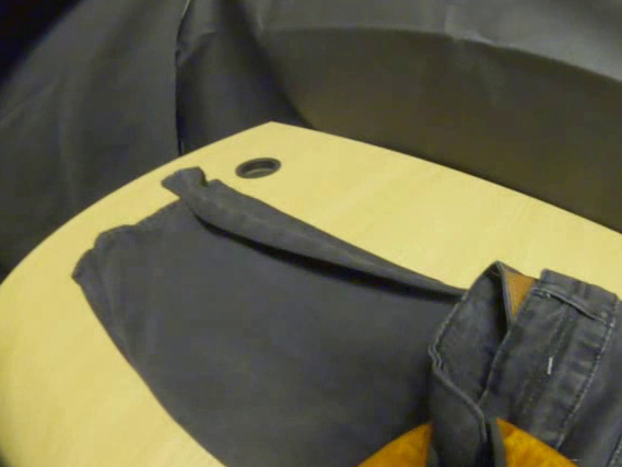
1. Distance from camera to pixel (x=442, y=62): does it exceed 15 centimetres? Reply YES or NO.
YES
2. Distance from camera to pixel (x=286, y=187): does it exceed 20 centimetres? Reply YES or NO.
YES
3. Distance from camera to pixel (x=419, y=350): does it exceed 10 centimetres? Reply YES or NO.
YES
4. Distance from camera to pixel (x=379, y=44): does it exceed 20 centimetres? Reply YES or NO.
YES
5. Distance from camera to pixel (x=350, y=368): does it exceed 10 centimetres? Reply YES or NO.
YES
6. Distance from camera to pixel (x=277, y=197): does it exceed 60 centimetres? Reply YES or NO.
NO
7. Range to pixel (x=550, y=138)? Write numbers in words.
Thirty centimetres
